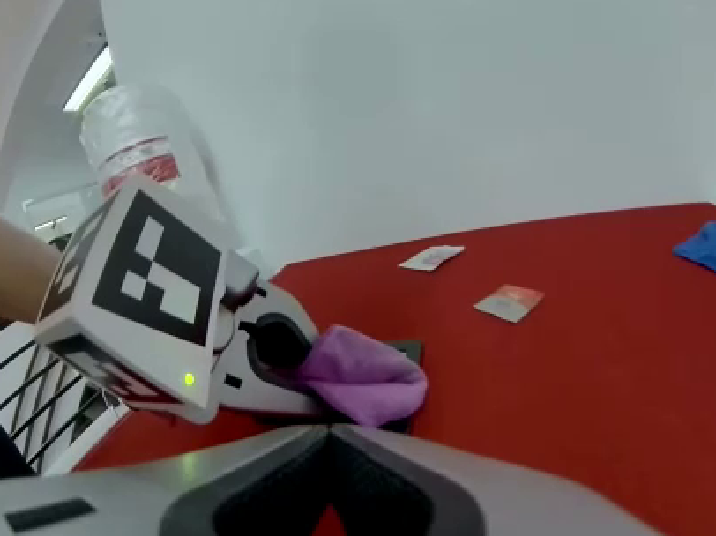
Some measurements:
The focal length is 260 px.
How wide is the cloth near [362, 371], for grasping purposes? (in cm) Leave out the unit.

6.0

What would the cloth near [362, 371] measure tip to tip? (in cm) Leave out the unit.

8.8

